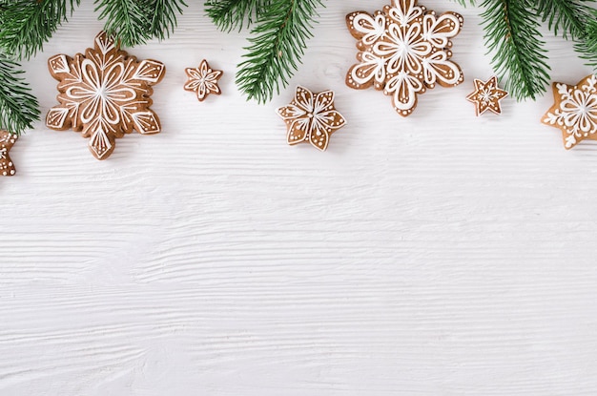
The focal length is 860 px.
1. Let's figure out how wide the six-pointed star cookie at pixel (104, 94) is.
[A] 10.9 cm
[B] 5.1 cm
[A] 10.9 cm
